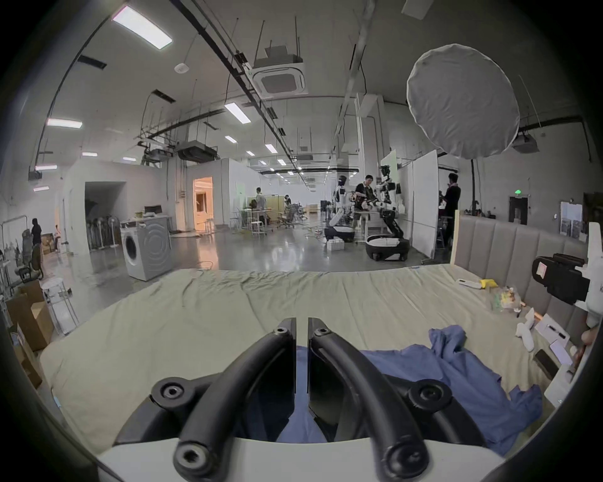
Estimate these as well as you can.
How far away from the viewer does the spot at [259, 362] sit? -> ~0.063 m
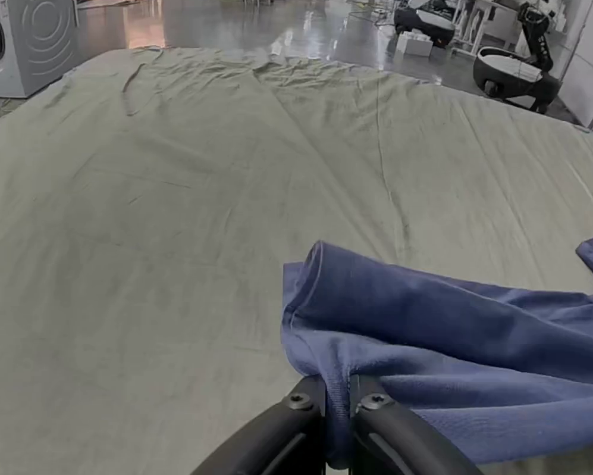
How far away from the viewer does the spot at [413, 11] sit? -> ~3.023 m
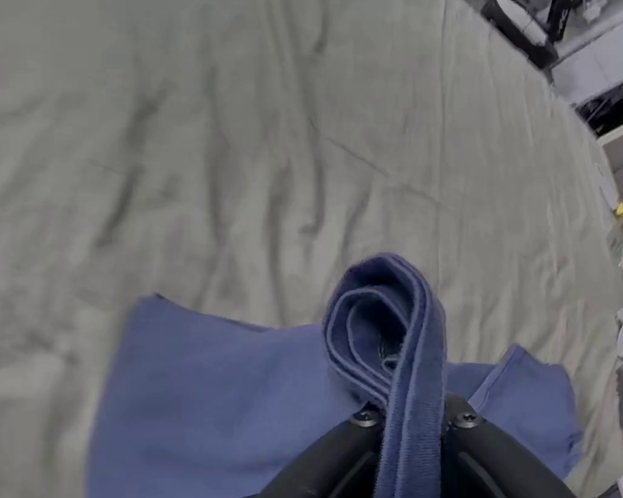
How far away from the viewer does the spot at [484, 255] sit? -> ~0.370 m
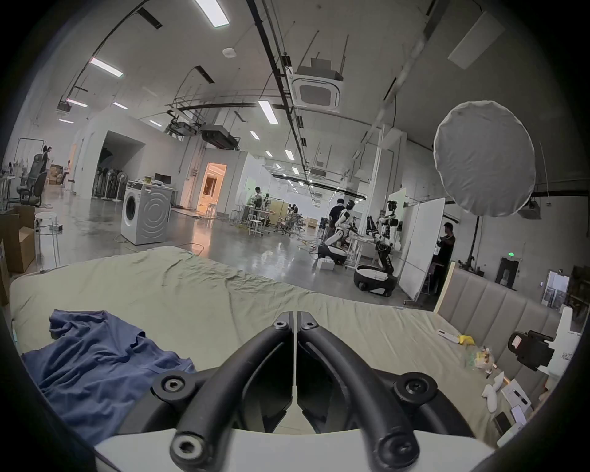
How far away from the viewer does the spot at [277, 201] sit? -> ~6.971 m
